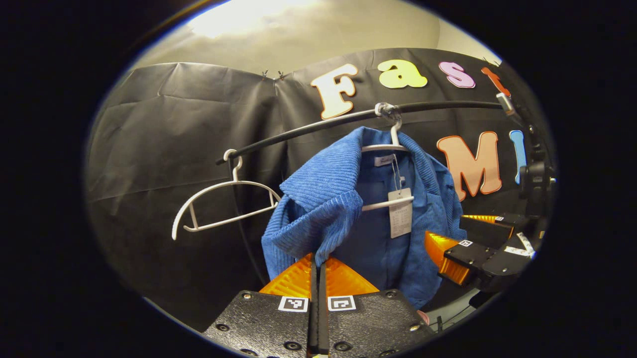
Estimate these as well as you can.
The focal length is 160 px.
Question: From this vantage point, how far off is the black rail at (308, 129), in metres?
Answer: 0.288 m

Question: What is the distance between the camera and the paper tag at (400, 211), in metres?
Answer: 0.244 m

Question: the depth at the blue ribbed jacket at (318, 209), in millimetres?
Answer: 113 mm

